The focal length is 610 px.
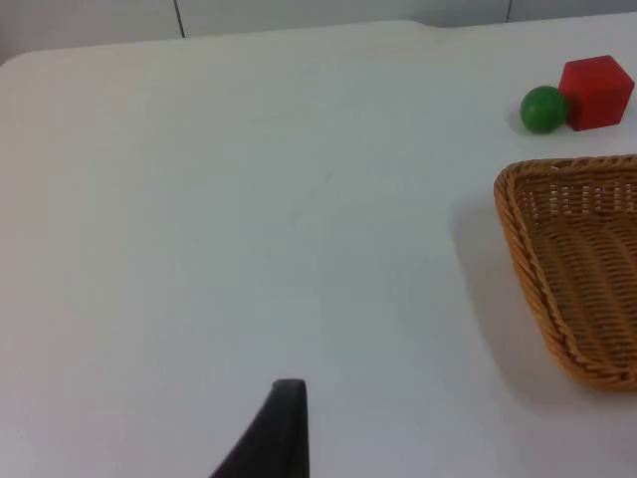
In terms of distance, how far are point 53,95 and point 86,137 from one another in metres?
0.094

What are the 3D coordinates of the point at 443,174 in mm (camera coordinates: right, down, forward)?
(115, -71, 579)

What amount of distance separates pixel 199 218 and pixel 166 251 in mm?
45

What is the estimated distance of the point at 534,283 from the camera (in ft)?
1.374

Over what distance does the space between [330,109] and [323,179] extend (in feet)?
0.361

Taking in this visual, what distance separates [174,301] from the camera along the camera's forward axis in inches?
19.29

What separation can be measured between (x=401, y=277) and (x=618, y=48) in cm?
42.9

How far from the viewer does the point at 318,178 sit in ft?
1.901

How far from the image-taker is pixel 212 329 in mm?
471

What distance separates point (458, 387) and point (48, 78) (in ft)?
1.875

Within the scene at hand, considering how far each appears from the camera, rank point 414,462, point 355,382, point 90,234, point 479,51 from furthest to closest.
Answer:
point 479,51 > point 90,234 > point 355,382 > point 414,462

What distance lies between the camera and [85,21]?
2.386ft

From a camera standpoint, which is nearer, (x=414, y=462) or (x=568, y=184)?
(x=414, y=462)

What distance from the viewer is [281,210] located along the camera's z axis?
55.3 centimetres

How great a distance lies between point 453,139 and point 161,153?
29.1 cm

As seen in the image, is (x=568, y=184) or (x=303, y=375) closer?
(x=303, y=375)

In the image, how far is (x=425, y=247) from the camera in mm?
519

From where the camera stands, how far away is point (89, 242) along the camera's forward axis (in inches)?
21.03

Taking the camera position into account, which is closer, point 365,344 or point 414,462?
point 414,462

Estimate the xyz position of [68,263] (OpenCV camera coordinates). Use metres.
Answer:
(-0.215, 0.011, 0.519)

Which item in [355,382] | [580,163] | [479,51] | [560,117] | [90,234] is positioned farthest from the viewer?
[479,51]

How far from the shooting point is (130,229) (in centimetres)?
54.4

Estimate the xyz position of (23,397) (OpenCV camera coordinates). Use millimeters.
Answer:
(-212, 105, 438)
